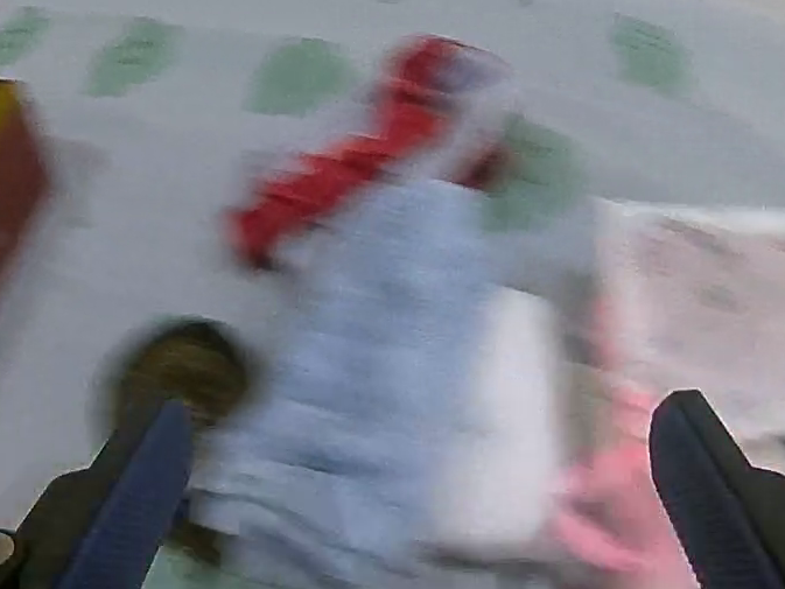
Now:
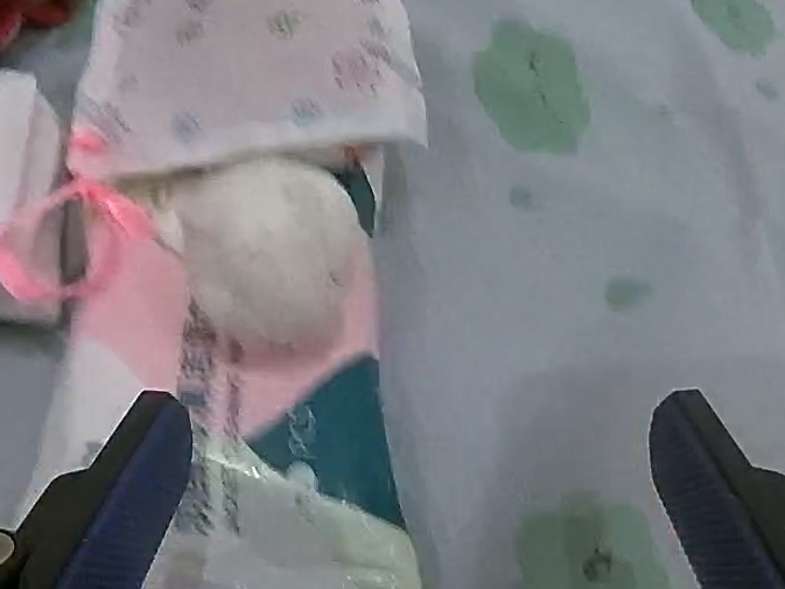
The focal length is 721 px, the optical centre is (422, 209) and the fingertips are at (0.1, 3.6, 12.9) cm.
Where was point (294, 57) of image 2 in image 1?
out of view
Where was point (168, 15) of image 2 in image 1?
[694, 271]
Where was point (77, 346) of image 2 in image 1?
out of view
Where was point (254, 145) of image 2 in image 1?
out of view
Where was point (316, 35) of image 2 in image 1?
out of view
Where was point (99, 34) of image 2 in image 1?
[609, 268]
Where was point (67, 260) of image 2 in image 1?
[613, 518]
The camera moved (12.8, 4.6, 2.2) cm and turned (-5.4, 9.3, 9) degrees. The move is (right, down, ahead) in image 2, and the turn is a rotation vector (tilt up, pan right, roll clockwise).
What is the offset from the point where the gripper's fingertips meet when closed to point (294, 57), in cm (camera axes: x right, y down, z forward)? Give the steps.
Same point in image 1: out of view, so can't triangulate
Depth by eye ≈ 19.0 cm
Right of the camera ≈ -3.5 cm
Down from the camera ≈ -4.1 cm
From the fingertips = (right, down, depth) - fingertips = (-3.5, -4.1, 19.0) - (0.1, 3.6, 12.9) = (-3.6, -7.7, 6.1) cm
Between the fingers? no
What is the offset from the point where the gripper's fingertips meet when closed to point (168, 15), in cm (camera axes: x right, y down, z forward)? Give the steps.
Same point in image 1: (694, 271)
Lens distortion: too large to triangulate
Depth by eye ≈ 20.5 cm
Right of the camera ≈ -7.8 cm
Down from the camera ≈ -5.9 cm
From the fingertips = (right, down, depth) - fingertips = (-7.8, -5.9, 20.5) - (0.1, 3.6, 12.9) = (-7.9, -9.5, 7.6) cm
Between the fingers? no
